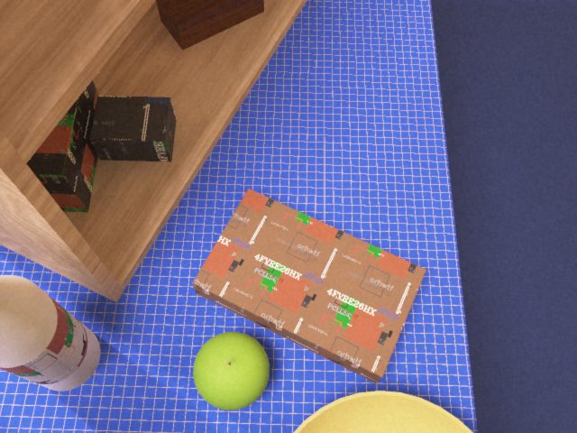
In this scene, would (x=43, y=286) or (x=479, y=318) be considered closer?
(x=43, y=286)

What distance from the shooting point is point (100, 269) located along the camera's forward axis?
1.536 ft

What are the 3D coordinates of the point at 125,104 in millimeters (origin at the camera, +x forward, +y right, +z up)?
(563, -162, 112)

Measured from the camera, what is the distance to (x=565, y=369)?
1.155m

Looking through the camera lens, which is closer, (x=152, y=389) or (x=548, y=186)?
(x=152, y=389)

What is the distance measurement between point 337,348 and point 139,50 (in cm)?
40.1

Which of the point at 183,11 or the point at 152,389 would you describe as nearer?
the point at 152,389

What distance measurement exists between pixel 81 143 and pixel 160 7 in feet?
0.664

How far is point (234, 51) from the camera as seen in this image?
64.6 cm

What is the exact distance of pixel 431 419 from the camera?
0.461 m

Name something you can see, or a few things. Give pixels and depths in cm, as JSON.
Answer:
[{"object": "box", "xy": [133, 128], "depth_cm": 55.1}]

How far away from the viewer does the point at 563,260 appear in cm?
125.7

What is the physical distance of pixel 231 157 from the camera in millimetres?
602

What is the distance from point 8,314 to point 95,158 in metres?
0.248

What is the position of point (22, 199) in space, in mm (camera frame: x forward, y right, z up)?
(342, -162, 10)

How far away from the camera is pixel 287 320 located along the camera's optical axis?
495 millimetres

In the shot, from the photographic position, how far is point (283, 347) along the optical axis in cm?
51.9

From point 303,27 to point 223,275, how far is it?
1.112ft
